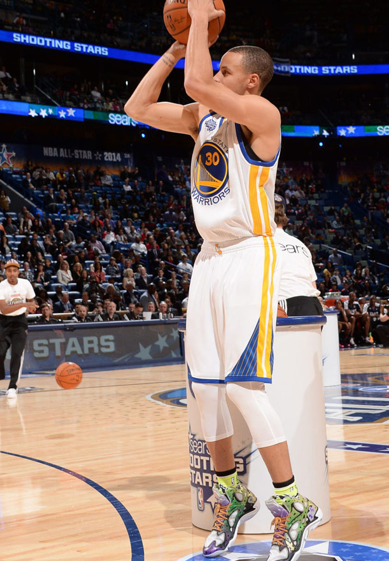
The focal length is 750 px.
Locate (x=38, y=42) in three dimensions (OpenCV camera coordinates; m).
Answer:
(-5.43, -8.26, 25.98)

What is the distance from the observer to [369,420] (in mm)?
7179

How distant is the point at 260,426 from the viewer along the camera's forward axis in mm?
3175

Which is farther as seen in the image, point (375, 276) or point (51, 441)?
point (375, 276)

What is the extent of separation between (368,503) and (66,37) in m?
25.7

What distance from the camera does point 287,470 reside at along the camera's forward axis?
317cm

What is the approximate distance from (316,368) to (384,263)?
90.1ft

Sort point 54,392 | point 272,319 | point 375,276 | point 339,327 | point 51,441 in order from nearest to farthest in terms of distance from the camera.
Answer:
point 272,319 → point 51,441 → point 54,392 → point 339,327 → point 375,276

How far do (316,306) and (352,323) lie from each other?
13342 mm

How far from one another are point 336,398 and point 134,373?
5.70 meters

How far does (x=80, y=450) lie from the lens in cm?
615

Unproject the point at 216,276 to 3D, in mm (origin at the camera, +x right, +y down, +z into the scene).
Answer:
(98, -18, 3365)

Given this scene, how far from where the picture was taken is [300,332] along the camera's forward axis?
3.73 metres

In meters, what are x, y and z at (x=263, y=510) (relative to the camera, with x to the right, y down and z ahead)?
(0.33, 1.11, 3.64)

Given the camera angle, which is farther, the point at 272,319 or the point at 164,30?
the point at 164,30

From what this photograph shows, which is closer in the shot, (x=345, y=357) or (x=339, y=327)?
(x=345, y=357)

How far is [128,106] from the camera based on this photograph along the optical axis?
3.78m

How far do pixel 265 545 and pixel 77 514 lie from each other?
1.16m

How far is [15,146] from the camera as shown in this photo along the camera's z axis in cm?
2819

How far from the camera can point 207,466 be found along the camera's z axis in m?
3.66

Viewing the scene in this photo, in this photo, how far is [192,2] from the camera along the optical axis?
3.36 meters

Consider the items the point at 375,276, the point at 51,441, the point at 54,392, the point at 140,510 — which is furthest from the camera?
the point at 375,276

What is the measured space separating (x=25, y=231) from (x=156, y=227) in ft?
17.1
